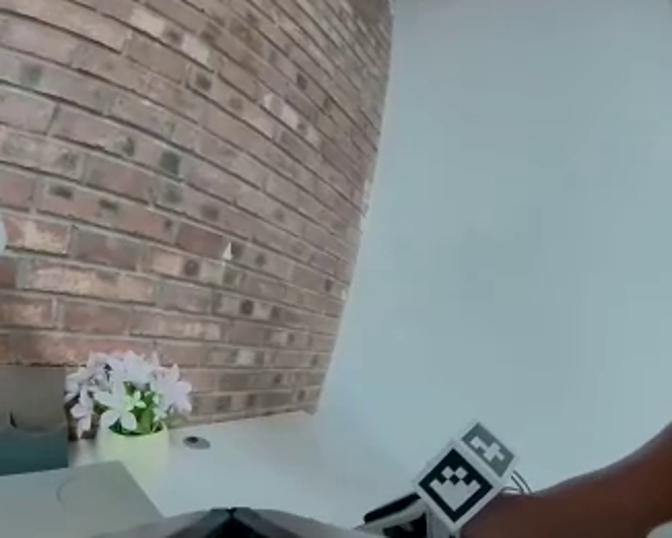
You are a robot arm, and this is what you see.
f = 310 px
### From where this photo was taken, how far away is the spot at pixel (343, 334)?
106.9 centimeters.

### Would the spot at pixel (456, 367) be farther from the viewpoint than the spot at pixel (56, 93)? Reply YES or NO.
YES.

### How far are the spot at pixel (456, 367) and the spot at pixel (135, 341) from each other?
83.6 centimeters.

### Depth check: which is nearer the camera, the spot at pixel (332, 256) or the spot at pixel (135, 341)?
The spot at pixel (135, 341).

### I'd like to know which is nearer the camera: the spot at pixel (21, 324) or the spot at pixel (289, 77).
The spot at pixel (21, 324).

